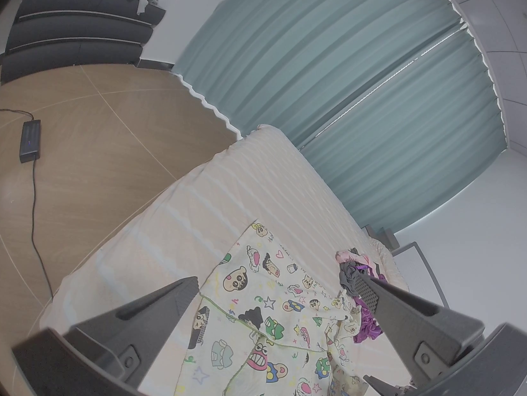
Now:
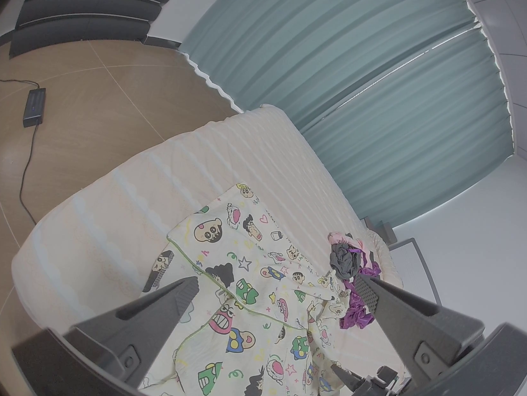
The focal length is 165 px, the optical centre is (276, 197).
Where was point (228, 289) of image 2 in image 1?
[259, 330]
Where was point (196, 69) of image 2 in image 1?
[190, 90]
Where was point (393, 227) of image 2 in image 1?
[394, 233]
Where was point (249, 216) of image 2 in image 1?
[266, 255]
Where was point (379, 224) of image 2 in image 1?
[381, 231]
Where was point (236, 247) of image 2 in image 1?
[261, 289]
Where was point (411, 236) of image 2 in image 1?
[413, 240]
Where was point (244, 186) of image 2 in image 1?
[259, 224]
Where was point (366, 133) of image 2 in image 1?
[362, 145]
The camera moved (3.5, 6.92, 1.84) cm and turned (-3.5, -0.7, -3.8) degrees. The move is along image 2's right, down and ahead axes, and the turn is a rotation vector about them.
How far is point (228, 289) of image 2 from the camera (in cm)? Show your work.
Same point in image 1: (259, 330)
Lens distortion: too large to triangulate
Depth by eye ≈ 23.5 cm
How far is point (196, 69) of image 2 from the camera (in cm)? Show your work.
Same point in image 1: (190, 90)
Lens distortion: too large to triangulate
Depth by eye ≈ 139.8 cm
